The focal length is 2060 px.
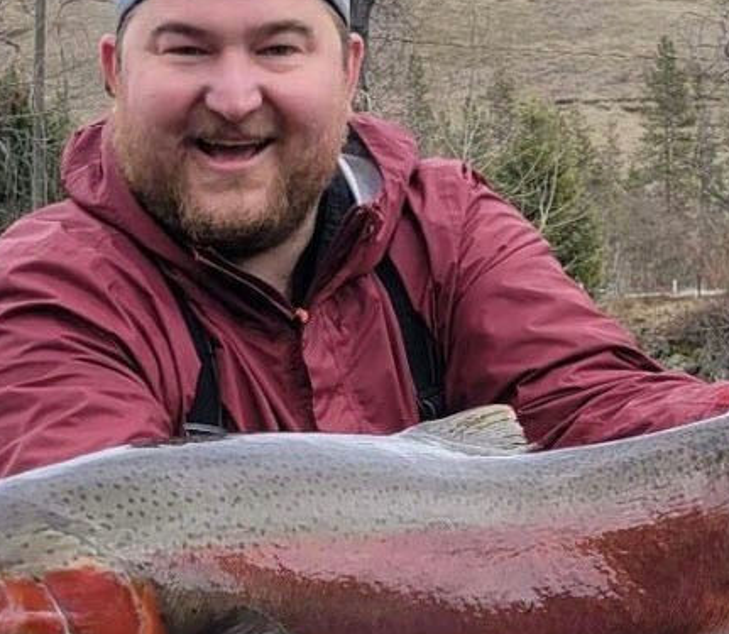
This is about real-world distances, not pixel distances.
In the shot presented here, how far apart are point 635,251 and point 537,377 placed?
56.5 meters

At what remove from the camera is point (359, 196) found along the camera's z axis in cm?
392

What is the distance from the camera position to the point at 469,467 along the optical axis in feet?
10.7

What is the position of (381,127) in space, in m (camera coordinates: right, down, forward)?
(0.03, -0.39, 4.25)

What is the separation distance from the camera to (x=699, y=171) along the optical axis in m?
55.9

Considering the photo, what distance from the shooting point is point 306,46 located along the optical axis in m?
3.85

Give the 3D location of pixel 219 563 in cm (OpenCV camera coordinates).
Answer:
(-21, 35, 292)

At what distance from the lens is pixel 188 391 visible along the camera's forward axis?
3.73 metres

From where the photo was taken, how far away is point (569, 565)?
3.22 metres

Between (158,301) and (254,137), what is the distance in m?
0.35

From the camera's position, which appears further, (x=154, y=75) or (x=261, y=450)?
(x=154, y=75)

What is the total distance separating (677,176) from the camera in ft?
252

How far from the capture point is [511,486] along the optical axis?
3.24m

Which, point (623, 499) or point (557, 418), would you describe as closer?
point (623, 499)

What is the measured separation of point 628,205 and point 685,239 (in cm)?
899

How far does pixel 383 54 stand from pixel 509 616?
23723 mm

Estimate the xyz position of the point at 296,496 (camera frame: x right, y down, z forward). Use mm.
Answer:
(-101, 266, 3049)

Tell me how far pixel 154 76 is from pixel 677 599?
4.39 feet

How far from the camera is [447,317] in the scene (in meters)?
4.10

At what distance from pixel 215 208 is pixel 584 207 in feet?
154
